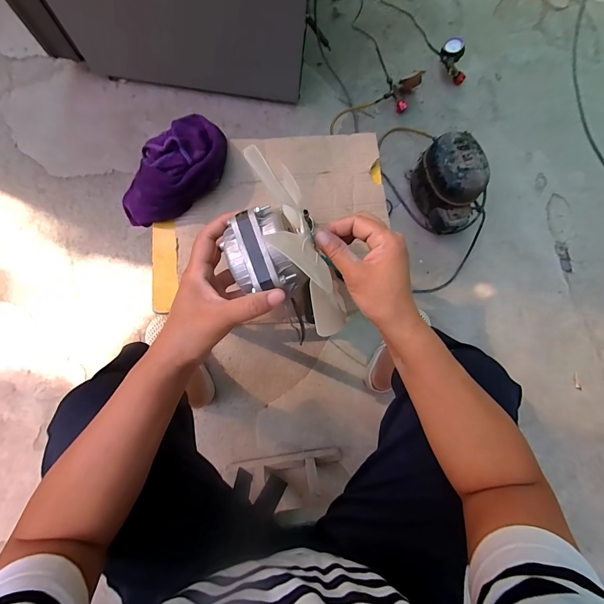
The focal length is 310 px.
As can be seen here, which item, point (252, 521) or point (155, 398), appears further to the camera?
point (252, 521)

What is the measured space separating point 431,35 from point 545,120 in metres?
0.452

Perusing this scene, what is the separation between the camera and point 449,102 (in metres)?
0.984

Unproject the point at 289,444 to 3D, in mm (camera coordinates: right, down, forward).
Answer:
(-32, 368, 811)

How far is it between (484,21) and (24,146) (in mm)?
1470

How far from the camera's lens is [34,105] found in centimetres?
89.8

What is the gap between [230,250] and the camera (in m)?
0.286

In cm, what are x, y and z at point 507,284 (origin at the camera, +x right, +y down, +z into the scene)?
(58.9, -5.2, 89.9)

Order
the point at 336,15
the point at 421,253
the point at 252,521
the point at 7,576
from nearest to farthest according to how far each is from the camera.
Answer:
the point at 7,576, the point at 252,521, the point at 421,253, the point at 336,15

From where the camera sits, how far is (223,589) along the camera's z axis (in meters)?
0.268

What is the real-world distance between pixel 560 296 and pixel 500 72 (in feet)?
2.386

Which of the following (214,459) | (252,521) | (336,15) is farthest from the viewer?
(336,15)

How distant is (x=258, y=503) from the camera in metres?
0.460

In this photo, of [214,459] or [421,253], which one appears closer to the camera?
[214,459]

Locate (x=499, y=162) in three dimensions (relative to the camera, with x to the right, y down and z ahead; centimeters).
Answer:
(61.1, -43.2, 96.8)

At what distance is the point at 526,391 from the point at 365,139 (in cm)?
86.7

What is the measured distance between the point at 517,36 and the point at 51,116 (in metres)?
1.445

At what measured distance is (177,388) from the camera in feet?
1.002

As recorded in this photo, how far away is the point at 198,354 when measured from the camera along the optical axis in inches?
11.16

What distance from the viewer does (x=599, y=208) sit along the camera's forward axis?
3.020 feet

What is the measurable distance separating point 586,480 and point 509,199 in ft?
2.668

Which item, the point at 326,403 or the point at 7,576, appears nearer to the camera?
the point at 7,576

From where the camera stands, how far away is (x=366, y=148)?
469 mm
